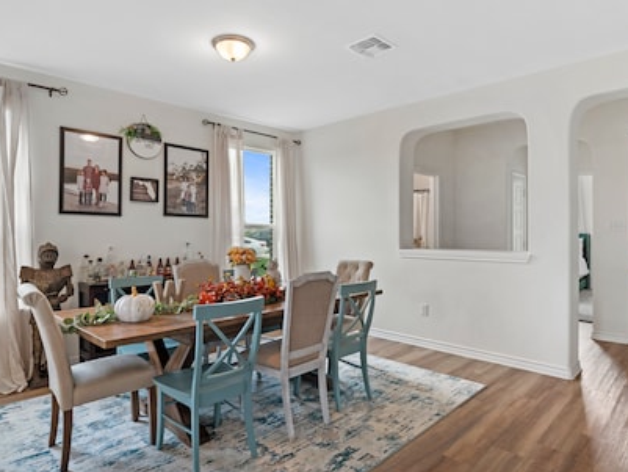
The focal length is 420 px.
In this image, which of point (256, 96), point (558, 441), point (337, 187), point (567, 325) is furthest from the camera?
point (337, 187)

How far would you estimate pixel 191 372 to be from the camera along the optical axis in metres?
2.40

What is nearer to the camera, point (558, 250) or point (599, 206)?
point (558, 250)

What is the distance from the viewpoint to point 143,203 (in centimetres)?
438

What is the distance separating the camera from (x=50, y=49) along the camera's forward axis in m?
3.19

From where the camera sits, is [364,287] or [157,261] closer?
[364,287]

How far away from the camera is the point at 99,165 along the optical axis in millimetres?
4050

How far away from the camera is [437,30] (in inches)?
118

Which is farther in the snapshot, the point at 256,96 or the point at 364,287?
the point at 256,96

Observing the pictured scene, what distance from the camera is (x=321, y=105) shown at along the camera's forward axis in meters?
4.79

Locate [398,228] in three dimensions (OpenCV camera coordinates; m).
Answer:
(0.96, -0.09, 4.88)

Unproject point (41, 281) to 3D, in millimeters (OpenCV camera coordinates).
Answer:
(-2229, 370, 3363)

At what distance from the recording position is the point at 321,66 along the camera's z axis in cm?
363

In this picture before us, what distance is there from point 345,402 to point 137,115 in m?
3.46

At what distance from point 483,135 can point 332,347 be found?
4.66 m

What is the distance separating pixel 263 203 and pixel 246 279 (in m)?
2.65

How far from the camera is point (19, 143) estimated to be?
3.48 m

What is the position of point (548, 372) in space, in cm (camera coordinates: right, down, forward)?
(203, 118, 376)

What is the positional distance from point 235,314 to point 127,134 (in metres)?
2.94

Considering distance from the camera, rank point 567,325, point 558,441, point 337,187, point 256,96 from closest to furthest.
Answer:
point 558,441, point 567,325, point 256,96, point 337,187

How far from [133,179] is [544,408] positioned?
13.6 ft

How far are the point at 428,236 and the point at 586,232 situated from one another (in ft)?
14.6

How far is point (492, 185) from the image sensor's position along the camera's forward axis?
6255mm
